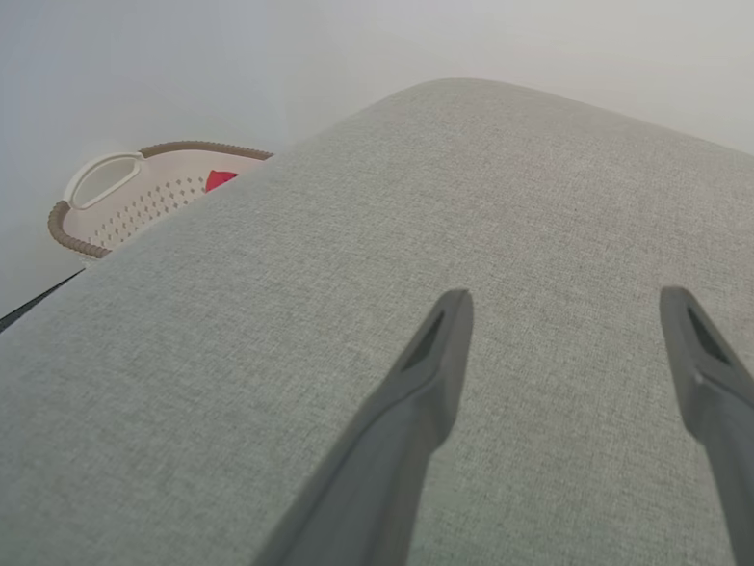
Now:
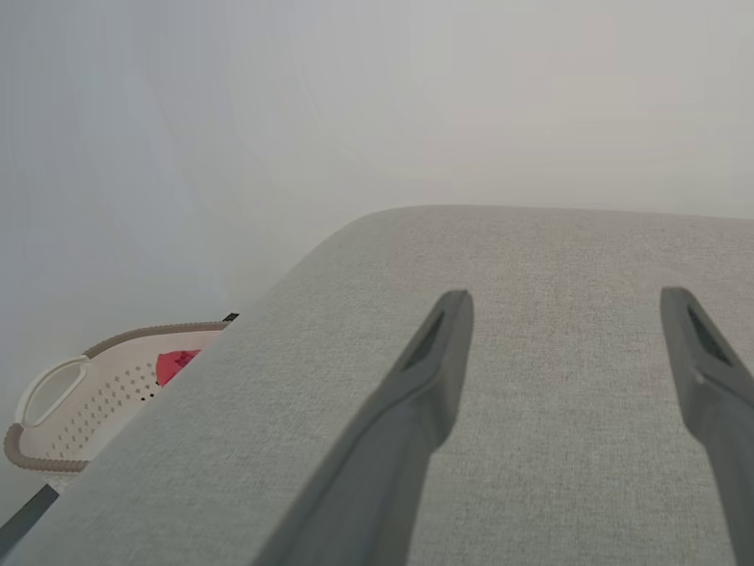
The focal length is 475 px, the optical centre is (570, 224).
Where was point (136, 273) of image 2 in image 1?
[202, 86]
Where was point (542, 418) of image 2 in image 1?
[603, 332]
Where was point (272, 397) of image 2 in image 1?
[314, 230]
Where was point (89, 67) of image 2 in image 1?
out of view
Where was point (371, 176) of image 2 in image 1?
[450, 44]
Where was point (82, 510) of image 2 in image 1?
[93, 293]
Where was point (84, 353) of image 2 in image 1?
[140, 151]
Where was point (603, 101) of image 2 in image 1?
[722, 18]
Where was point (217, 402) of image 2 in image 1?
[256, 219]
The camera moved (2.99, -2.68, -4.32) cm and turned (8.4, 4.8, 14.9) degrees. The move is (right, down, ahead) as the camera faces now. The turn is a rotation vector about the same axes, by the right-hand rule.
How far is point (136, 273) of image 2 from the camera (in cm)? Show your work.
Match in image 1: (202, 86)
Lens distortion: too large to triangulate
Depth by eye ≈ 68.6 cm
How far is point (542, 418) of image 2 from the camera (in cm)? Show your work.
Match in image 1: (603, 332)
Lens distortion: small
Corrected for the turn = (603, 332) rotated by (-8.4, -4.8, -14.9) degrees = (601, 399)
Disparity in x = 601 − 542 = 59 px
Pixels from centre = 601 − 570 = 31 px
Depth = (focal length × move right − pixels from centre × move ahead) ÷ disparity = (475 × 2.99 − 31 × (-4.32)) ÷ 59 = (1420.25 − (-133.92)) ÷ 59 = 1554.17 ÷ 59 = 26.3 cm
